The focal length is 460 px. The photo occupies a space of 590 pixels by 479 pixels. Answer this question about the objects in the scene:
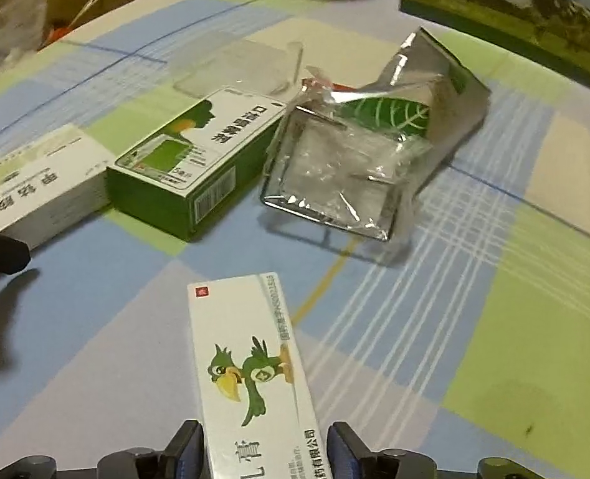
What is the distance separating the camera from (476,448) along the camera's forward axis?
0.545ft

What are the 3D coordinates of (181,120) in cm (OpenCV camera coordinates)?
(-6.5, -7.1, 26.3)

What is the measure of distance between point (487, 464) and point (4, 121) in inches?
15.65

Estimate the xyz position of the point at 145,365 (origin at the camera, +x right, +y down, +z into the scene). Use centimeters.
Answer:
(-6.2, 5.2, 18.3)

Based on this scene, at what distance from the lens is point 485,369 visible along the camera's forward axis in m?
0.19

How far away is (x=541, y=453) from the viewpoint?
165 mm

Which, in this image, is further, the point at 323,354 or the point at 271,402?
the point at 323,354

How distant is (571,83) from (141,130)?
45.8 cm

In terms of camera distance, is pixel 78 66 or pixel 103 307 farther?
pixel 78 66

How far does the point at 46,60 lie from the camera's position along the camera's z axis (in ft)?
1.34

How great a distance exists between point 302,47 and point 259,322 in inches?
13.43

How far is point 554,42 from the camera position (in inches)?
17.30

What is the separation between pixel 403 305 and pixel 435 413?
0.184 ft

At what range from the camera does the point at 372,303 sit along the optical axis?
215 mm

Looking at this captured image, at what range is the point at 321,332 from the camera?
201 mm

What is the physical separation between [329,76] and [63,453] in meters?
0.34

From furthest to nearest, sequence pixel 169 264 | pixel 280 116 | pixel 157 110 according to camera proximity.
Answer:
pixel 157 110 → pixel 280 116 → pixel 169 264

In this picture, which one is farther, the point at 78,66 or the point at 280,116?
the point at 78,66

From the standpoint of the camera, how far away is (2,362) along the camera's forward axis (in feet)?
0.58

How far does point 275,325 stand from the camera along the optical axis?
15.2cm

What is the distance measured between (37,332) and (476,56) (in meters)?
0.48

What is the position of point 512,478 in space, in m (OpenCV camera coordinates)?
(0.044, 0.045, 0.076)

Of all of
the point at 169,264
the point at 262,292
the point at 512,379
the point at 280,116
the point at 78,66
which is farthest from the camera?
the point at 78,66
